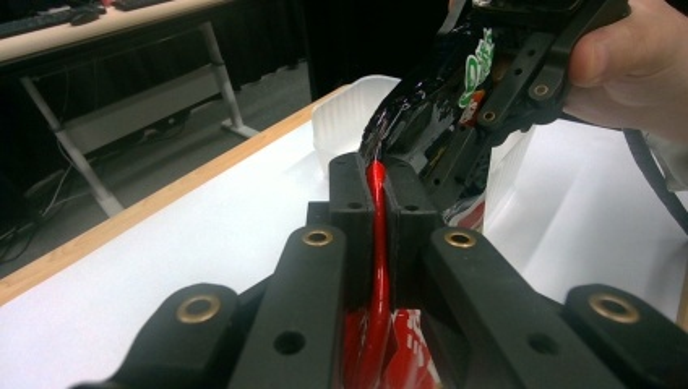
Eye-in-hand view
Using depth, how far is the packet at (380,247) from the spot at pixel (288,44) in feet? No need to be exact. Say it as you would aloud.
Nine feet.
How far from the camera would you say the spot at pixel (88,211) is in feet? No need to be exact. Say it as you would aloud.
Five feet.
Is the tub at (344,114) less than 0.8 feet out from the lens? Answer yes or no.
No.
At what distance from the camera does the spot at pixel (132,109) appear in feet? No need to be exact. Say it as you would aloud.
Five feet.
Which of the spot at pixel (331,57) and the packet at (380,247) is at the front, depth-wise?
The packet at (380,247).
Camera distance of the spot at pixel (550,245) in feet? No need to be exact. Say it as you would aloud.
One foot.
